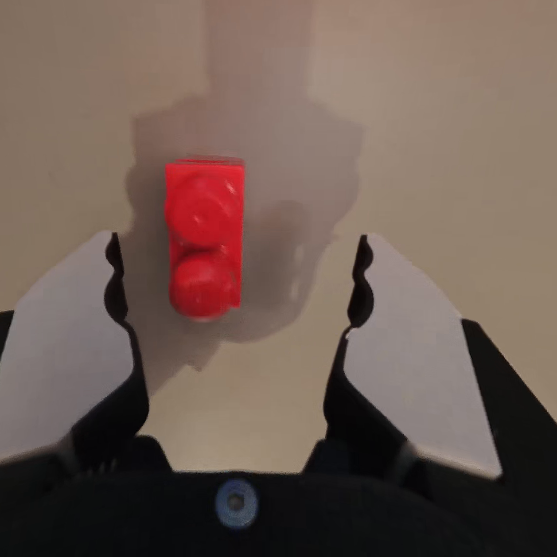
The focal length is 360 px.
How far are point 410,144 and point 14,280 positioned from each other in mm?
243

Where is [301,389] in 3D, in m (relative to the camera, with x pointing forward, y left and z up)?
(0.252, -0.013, -0.075)

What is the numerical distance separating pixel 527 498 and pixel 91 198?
20.6 cm

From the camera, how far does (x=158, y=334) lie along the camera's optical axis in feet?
0.740

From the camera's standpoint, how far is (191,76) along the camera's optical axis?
0.170 metres

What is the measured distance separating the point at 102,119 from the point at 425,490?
0.198m

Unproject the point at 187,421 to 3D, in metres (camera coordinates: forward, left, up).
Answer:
(0.254, 0.067, -0.100)

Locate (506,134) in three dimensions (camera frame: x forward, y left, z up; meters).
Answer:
(0.198, -0.118, 0.077)

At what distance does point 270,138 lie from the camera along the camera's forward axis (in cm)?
18.6

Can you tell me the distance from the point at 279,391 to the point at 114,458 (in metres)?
0.189

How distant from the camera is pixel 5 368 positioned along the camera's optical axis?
6.7cm

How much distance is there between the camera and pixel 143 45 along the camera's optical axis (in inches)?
6.38

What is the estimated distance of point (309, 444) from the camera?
272 millimetres

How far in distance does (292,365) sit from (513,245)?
15.0 cm

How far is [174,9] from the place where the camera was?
0.517ft

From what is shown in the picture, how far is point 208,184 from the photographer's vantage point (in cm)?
12.3

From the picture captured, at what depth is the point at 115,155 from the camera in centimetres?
18.0

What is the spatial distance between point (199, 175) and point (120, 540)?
10.9cm
